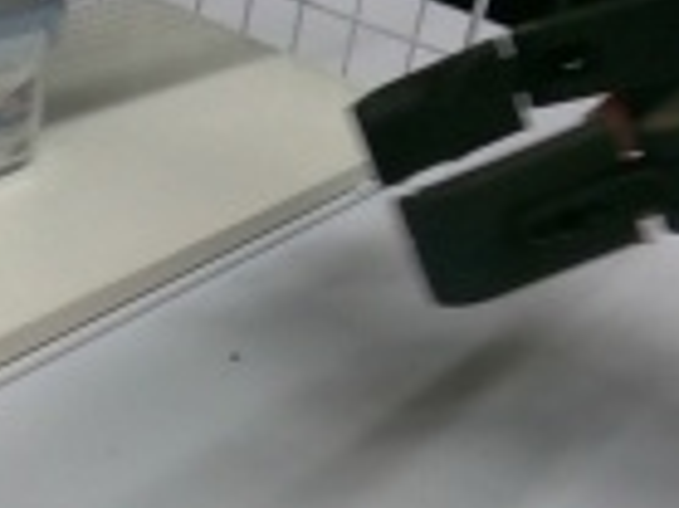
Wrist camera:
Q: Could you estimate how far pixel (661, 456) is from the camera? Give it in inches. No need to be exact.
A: It's about 11 inches away.
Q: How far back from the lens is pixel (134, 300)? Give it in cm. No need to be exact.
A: It's roughly 29 centimetres from the lens.
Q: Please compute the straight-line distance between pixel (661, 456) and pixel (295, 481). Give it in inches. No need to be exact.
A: About 4 inches apart.
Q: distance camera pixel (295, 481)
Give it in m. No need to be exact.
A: Roughly 0.25 metres.
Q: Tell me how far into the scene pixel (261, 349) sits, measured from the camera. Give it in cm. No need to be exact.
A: That's 29 centimetres.
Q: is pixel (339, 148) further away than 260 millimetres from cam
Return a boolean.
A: True
